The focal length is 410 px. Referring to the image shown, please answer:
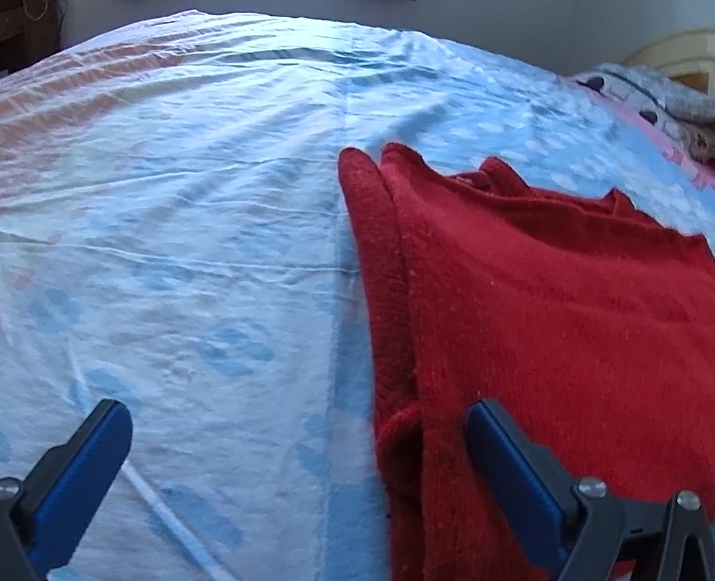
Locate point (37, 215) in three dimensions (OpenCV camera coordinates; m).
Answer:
(-0.189, -0.046, 0.182)

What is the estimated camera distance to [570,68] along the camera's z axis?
1773 millimetres

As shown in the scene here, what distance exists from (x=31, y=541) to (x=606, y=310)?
23.2 cm

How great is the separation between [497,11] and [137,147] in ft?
6.854

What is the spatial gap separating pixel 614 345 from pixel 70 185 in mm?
324

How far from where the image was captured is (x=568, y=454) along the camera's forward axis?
111 mm

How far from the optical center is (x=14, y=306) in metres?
0.135

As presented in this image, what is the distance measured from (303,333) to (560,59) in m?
2.372

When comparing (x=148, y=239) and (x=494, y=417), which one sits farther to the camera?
(x=148, y=239)

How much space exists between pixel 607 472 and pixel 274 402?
0.123 metres

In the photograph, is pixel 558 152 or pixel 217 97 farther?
pixel 558 152

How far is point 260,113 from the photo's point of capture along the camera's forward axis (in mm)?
326

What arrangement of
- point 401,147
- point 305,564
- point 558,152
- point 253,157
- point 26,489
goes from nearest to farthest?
1. point 26,489
2. point 305,564
3. point 401,147
4. point 253,157
5. point 558,152

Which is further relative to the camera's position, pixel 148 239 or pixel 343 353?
pixel 148 239

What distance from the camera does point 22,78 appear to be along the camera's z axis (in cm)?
35.9

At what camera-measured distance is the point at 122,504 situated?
0.097 meters

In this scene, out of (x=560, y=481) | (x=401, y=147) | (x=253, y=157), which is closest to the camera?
(x=560, y=481)

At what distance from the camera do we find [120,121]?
0.948 feet

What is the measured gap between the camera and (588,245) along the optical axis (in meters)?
0.242

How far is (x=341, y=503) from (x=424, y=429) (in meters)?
0.037

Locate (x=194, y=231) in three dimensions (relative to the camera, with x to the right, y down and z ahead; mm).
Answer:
(-85, -31, 198)

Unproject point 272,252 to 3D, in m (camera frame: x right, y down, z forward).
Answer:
(-0.042, -0.019, 0.197)

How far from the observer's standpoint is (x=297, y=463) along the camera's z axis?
123 millimetres
